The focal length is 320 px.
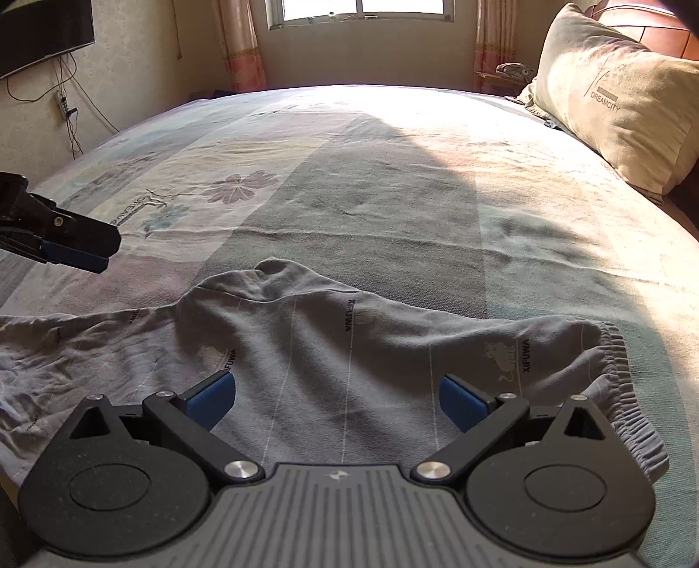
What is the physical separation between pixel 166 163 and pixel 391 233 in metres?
0.523

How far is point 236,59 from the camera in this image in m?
1.931

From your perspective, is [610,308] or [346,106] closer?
[610,308]

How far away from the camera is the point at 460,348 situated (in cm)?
17.5

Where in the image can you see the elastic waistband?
(620, 375)

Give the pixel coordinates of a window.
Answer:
[362, 8]

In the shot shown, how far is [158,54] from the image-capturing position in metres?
1.661

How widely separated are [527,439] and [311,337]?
5.65 inches

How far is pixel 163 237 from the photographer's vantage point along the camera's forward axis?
13.18 inches

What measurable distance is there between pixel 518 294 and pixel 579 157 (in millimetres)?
499

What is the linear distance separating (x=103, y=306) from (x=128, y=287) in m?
0.032

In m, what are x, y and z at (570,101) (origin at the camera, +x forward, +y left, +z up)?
(0.520, -0.560, 0.479)

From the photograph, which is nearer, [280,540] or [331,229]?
[280,540]

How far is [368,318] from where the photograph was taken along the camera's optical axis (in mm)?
200

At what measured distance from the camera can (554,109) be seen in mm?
634

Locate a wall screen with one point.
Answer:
(44, 34)

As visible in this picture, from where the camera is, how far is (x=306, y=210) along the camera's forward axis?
341 millimetres

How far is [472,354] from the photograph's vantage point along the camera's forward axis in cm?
17.3

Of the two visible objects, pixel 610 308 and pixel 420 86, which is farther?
pixel 420 86

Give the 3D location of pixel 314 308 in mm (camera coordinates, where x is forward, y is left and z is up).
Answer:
(209, 15, -5)
